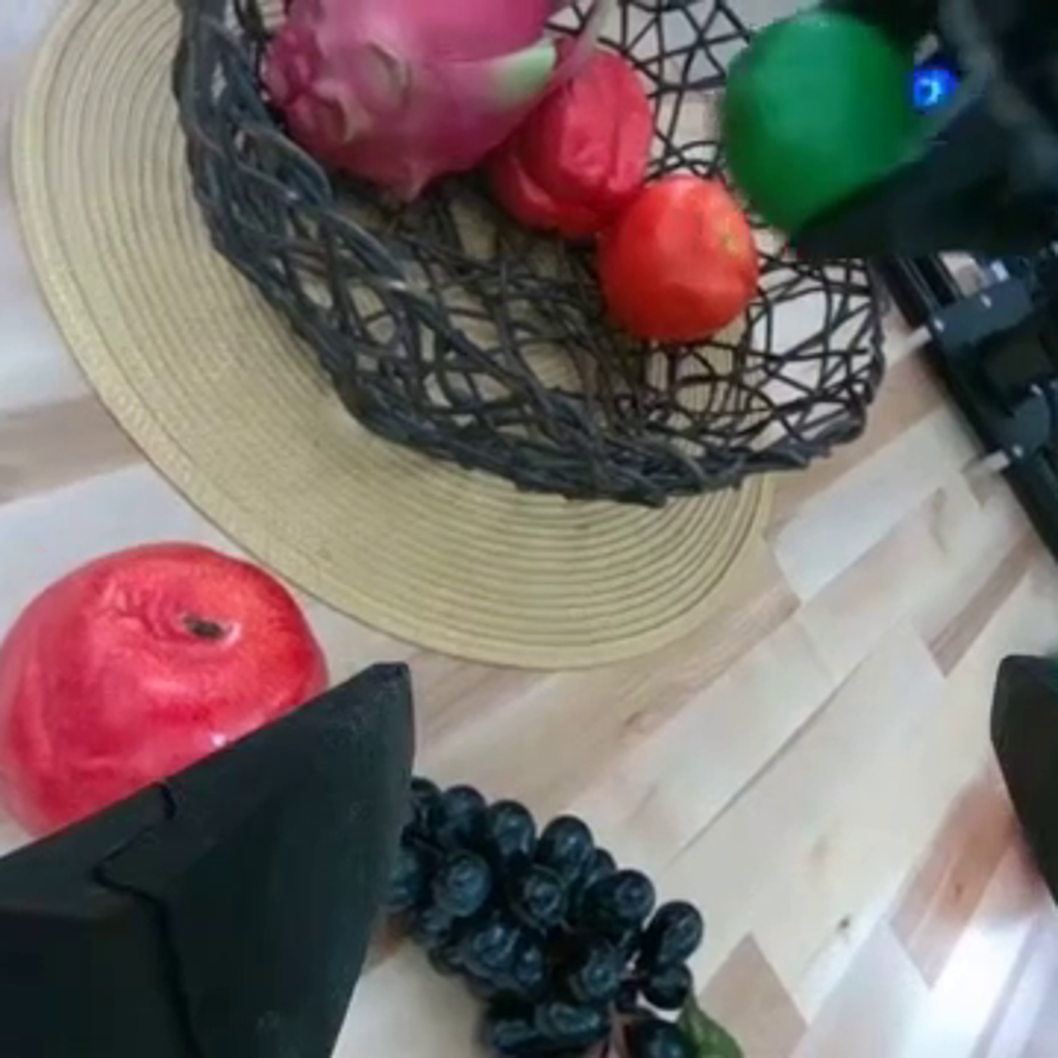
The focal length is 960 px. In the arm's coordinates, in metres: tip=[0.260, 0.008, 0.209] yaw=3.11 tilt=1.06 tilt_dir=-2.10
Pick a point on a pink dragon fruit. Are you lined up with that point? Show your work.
Pink dragon fruit: pixel (404, 77)
Going straight down, the gripper lands at: (127, 926)
Gap right in the picture ≈ 0.002 m
Gap up in the picture ≈ 0.277 m
Picture right, in the arm's axes = (cos(yaw), sin(yaw)) = (cos(3.11), sin(3.11)) = (-1.000, 0.032)
Picture up, in the arm's axes = (-sin(yaw), cos(yaw)) = (-0.032, -1.000)
Move = gap right * picture right + gap up * picture up = 0.002 * (-1.000, 0.032) + 0.277 * (-0.032, -1.000) = (-0.011, -0.277) m
Target = tip + move = (0.260, 0.008) + (-0.011, -0.277) = (0.249, -0.269) m
Length of the move = sqrt((-0.011)^2 + (-0.277)^2) = 0.277 m
Lined up (within 0.02 m)? 0.277 >= 0.02, so no
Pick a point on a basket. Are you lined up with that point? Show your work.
Basket: pixel (442, 336)
Going straight down, the gripper lands at: (127, 926)
Gap right in the picture ≈ 0.017 m
Gap up in the picture ≈ 0.145 m
Picture right, in the arm's axes = (cos(yaw), sin(yaw)) = (cos(3.11), sin(3.11)) = (-1.000, 0.032)
Picture up, in the arm's axes = (-sin(yaw), cos(yaw)) = (-0.032, -1.000)
Move = gap right * picture right + gap up * picture up = 0.017 * (-1.000, 0.032) + 0.145 * (-0.032, -1.000) = (-0.022, -0.144) m
Target = tip + move = (0.260, 0.008) + (-0.022, -0.144) = (0.238, -0.136) m
Length of the move = sqrt((-0.022)^2 + (-0.144)^2) = 0.146 m
Lined up (within 0.02 m)? 0.146 >= 0.02, so no
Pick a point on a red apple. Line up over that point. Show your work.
Red apple: pixel (160, 650)
Going straight down, the gripper lands at: (127, 926)
Gap right in the picture ≈ -0.026 m (as if seen from straight overhead; perspective puts the point's pixel right of the landing spot)
Gap up in the picture ≈ 0.049 m
Picture right, in the arm's axes = (cos(yaw), sin(yaw)) = (cos(3.11), sin(3.11)) = (-1.000, 0.032)
Picture up, in the arm's axes = (-sin(yaw), cos(yaw)) = (-0.032, -1.000)
Move = gap right * picture right + gap up * picture up = -0.026 * (-1.000, 0.032) + 0.049 * (-0.032, -1.000) = (0.024, -0.050) m
Target = tip + move = (0.260, 0.008) + (0.024, -0.050) = (0.284, -0.042) m
Length of the move = sqrt(0.024^2 + (-0.050)^2) = 0.055 m
Lined up to begin with (within 0.02 m)? 0.055 >= 0.02, so no
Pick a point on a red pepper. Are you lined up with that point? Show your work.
Red pepper: pixel (571, 157)
Going straight down, the gripper lands at: (127, 926)
Gap right in the picture ≈ 0.085 m
Gap up in the picture ≈ 0.312 m
Picture right, in the arm's axes = (cos(yaw), sin(yaw)) = (cos(3.11), sin(3.11)) = (-1.000, 0.032)
Picture up, in the arm's axes = (-sin(yaw), cos(yaw)) = (-0.032, -1.000)
Move = gap right * picture right + gap up * picture up = 0.085 * (-1.000, 0.032) + 0.312 * (-0.032, -1.000) = (-0.095, -0.309) m
Target = tip + move = (0.260, 0.008) + (-0.095, -0.309) = (0.165, -0.301) m
Length of the move = sqrt((-0.095)^2 + (-0.309)^2) = 0.323 m
Lined up (within 0.02 m)? 0.323 >= 0.02, so no
